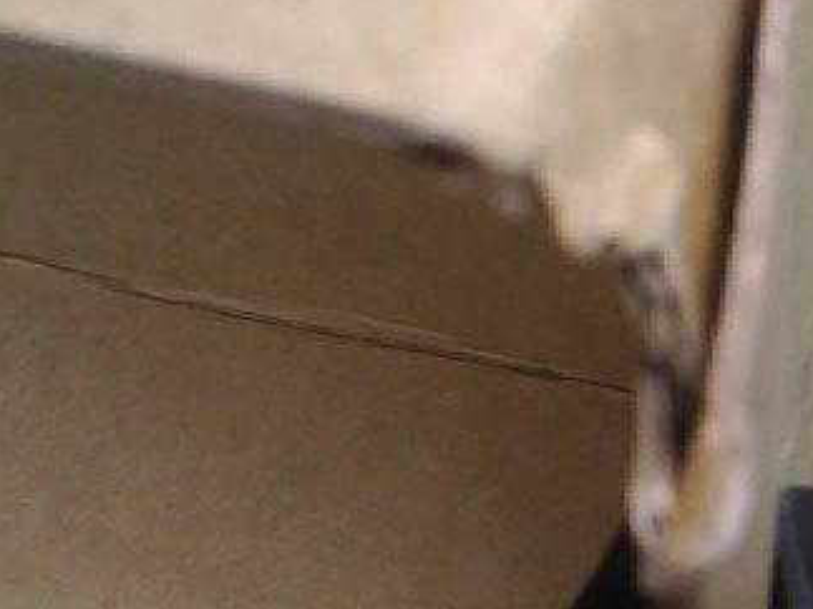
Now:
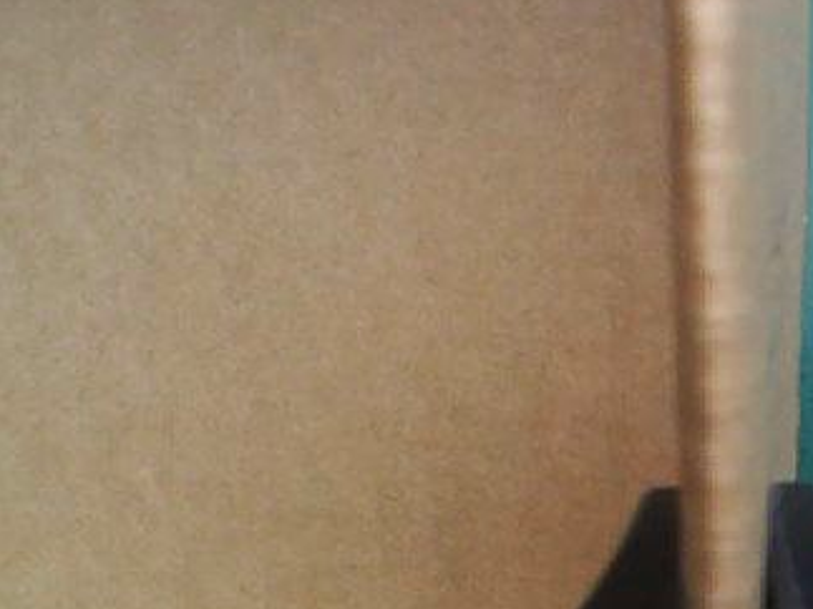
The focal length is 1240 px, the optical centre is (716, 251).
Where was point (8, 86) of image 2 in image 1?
out of view
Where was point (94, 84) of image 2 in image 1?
out of view
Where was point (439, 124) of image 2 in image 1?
out of view
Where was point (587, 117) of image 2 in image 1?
out of view
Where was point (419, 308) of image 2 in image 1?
out of view
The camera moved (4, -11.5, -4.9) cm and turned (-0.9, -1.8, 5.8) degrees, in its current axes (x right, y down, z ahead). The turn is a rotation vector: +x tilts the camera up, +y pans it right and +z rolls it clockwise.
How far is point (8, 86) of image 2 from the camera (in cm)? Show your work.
In image 1: out of view, so can't triangulate
Depth ≈ 18.6 cm
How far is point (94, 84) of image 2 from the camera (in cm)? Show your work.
In image 1: out of view, so can't triangulate
Depth ≈ 18.4 cm
